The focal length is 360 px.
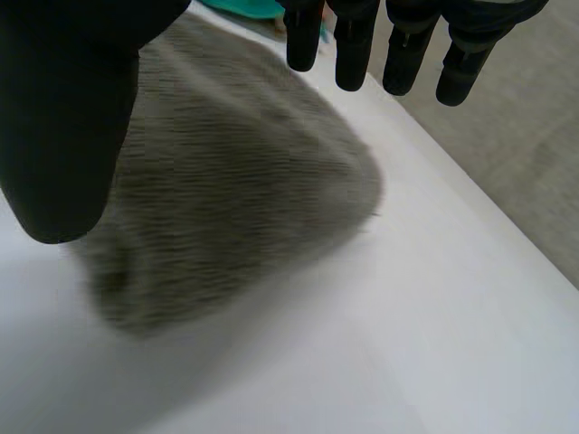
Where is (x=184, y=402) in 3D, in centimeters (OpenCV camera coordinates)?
(-4.0, 7.4, 13.9)

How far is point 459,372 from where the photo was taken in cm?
23.7

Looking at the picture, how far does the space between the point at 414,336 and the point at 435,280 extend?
83 mm

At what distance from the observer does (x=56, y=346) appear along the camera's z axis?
13.7 centimetres

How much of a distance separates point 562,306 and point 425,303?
1.024 feet

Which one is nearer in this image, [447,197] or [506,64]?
[447,197]

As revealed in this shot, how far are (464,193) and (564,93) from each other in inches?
9.24

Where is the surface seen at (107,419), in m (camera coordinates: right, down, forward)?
(-0.065, 0.075, 0.129)

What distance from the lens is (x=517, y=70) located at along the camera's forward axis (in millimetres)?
613

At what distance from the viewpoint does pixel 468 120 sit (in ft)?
2.21

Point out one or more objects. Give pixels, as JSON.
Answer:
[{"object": "grey towel", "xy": [236, 208]}]

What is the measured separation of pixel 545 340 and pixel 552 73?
0.46 m

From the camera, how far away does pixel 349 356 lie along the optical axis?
0.20 m

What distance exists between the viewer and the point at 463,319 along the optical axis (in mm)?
288

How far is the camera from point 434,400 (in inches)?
8.09

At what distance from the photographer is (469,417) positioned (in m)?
0.21

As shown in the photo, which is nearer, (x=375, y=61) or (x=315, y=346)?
(x=315, y=346)

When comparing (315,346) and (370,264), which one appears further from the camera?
(370,264)
